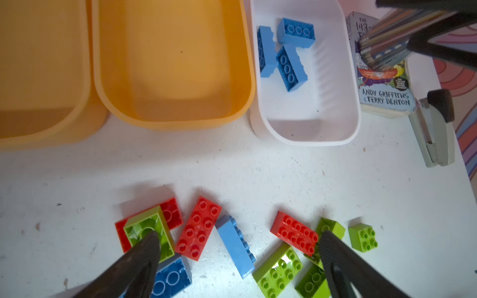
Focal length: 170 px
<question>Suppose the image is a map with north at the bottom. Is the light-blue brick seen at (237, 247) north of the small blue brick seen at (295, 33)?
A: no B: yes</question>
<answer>B</answer>
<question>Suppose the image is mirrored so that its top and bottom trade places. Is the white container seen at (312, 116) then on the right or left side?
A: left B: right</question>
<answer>B</answer>
